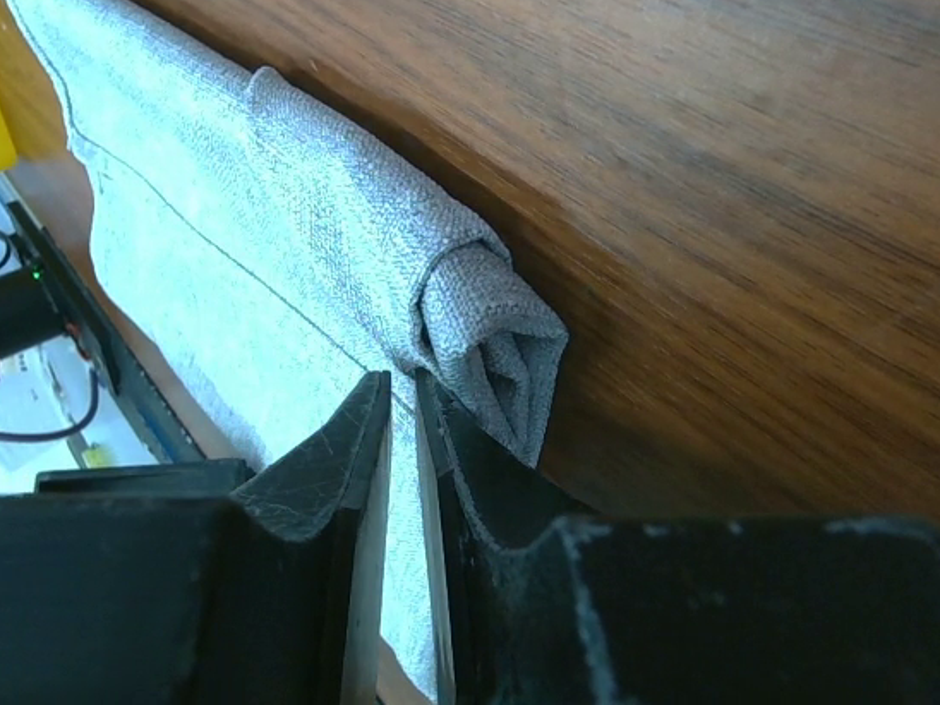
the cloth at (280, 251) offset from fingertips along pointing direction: 4.0 cm
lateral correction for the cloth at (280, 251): left
